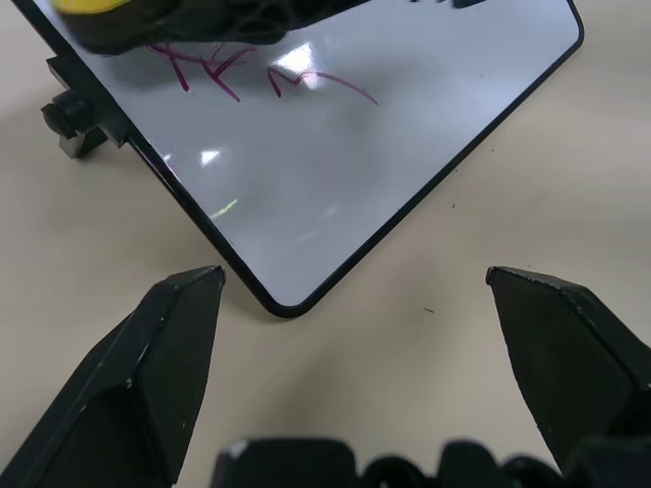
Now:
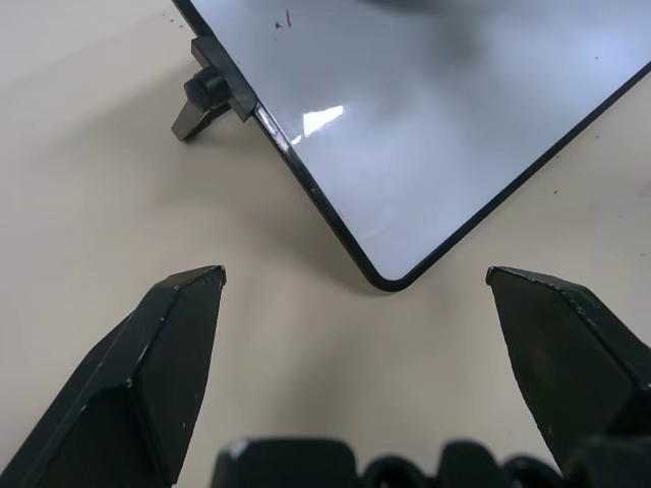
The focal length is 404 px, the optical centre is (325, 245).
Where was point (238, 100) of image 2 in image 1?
[109, 122]
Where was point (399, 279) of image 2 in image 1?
[297, 304]
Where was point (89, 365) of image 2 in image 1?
on the gripper
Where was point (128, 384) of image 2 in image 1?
on the gripper
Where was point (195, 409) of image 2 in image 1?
on the gripper
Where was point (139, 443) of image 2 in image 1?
on the gripper
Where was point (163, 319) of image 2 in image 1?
on the gripper
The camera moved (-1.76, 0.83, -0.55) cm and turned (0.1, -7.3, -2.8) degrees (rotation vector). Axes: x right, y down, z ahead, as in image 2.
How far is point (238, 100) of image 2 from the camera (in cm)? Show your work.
Same point in image 1: (109, 122)
Lens distortion: small
Without the rotation = (109, 122) rotated by (-0.1, 7.3, 2.8) degrees = (177, 121)
Shift in x = 177 − 238 = -61 px
Pixels from centre = 177 − 325 = -148 px
Depth = (focal length × move right − pixels from centre × move ahead) / shift = (404 × (-1.76) − (-148) × (-0.55)) / (-61) = (-711.04 − 81.4) / (-61) = -792.44 / (-61) = 13.0 cm
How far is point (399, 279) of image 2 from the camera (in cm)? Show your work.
Same point in image 1: (297, 304)
Lens distortion: small
Without the rotation = (297, 304) rotated by (-0.1, 7.3, 2.8) degrees = (346, 304)
Shift in x = 346 − 399 = -53 px
Pixels from centre = 346 − 325 = 21 px
Depth = (focal length × move right − pixels from centre × move ahead) / shift = (404 × (-1.76) − 21 × (-0.55)) / (-53) = (-711.04 − (-11.55)) / (-53) = -699.49 / (-53) = 13.2 cm
